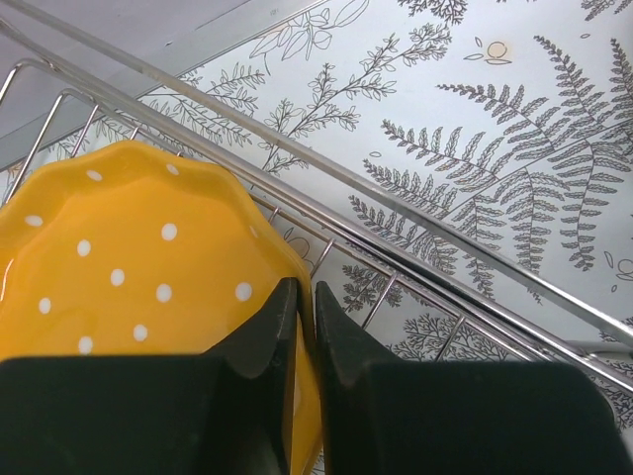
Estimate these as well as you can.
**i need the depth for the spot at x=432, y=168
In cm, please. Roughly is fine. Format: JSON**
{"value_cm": 17}

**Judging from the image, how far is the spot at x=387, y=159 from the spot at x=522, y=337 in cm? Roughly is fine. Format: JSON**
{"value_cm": 10}

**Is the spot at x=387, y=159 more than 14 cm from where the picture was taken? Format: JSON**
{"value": true}

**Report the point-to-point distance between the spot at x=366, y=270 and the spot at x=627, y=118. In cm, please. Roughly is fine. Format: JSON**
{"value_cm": 12}

